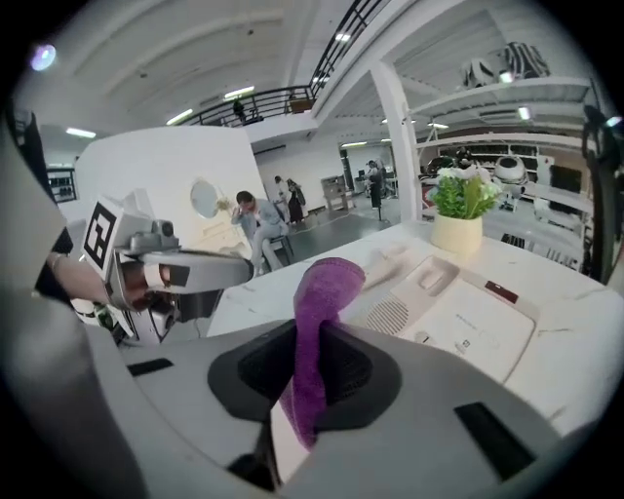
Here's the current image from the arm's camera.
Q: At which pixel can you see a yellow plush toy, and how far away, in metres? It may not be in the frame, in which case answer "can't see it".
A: can't see it
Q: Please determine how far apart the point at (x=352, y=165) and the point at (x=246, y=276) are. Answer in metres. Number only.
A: 5.84
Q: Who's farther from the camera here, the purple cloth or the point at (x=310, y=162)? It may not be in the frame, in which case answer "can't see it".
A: point at (x=310, y=162)
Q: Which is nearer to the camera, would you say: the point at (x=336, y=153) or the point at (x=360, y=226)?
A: point at (x=360, y=226)
